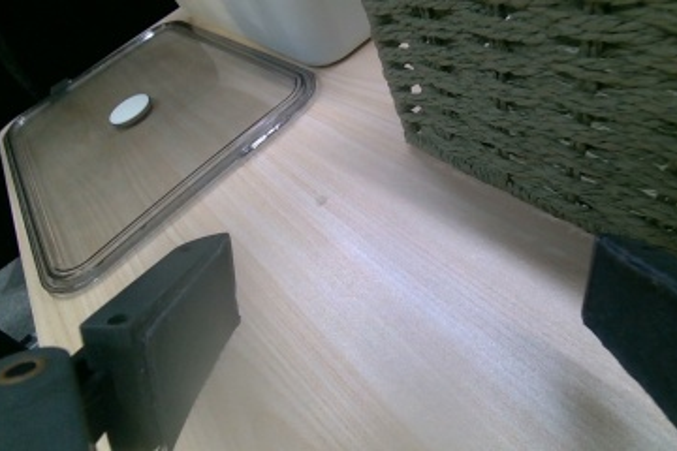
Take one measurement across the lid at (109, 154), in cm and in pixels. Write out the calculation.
Real span ≈ 20.5 cm
Edges: (26, 223), (242, 45)
Span in the image = sqrt((242 - 26)^2 + (223 - 45)^2) = 280 px
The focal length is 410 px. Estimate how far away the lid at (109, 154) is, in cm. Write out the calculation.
Distance = focal length * real span / span in the image = 410 * 20.5 / 280 = 30.0 cm
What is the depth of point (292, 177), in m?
0.221
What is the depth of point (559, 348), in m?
0.129
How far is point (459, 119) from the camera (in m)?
0.161
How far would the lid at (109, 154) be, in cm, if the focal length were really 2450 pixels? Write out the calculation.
Distance = focal length * real span / span in the image = 2450 * 20.5 / 280 = 179.4 cm
